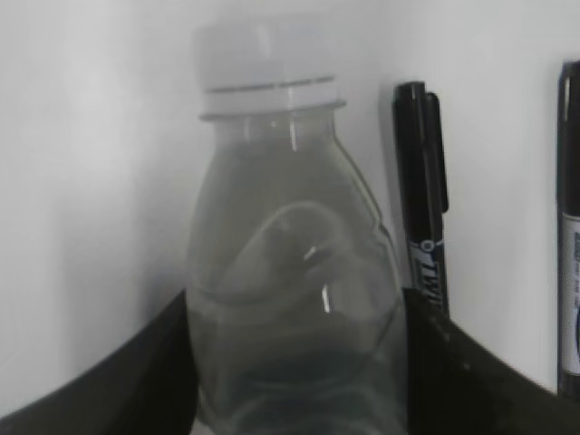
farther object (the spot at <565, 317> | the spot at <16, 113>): The spot at <565, 317>.
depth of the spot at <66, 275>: 5.1 inches.
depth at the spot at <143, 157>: 4.9 inches.
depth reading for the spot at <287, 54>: 4.8 inches.
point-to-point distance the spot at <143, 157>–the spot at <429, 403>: 3.7 inches.
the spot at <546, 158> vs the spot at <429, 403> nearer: The spot at <429, 403>.
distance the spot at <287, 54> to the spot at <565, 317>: 5.3 inches.
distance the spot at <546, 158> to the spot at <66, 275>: 6.0 inches.
